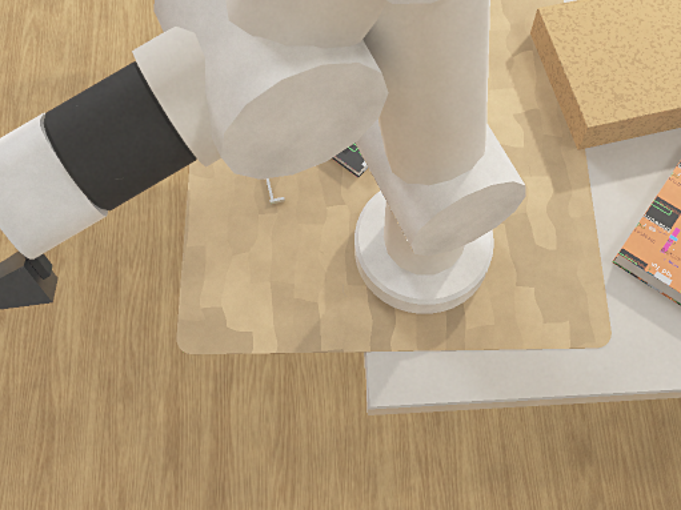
the spot at <292, 157> vs the spot at <565, 217> farther:
spot at <565, 217>
the box located at <639, 63> depth beyond the spot at <19, 129> (inches):
16.5
nearest to cam (the spot at <491, 153>|the spot at <671, 243>):
spot at <491, 153>
measured distance the box located at <639, 63> to the spot at <292, 157> (inches):
21.9
the spot at <656, 85> depth (inches):
36.5
depth at the spot at <559, 171> (inches):
37.0
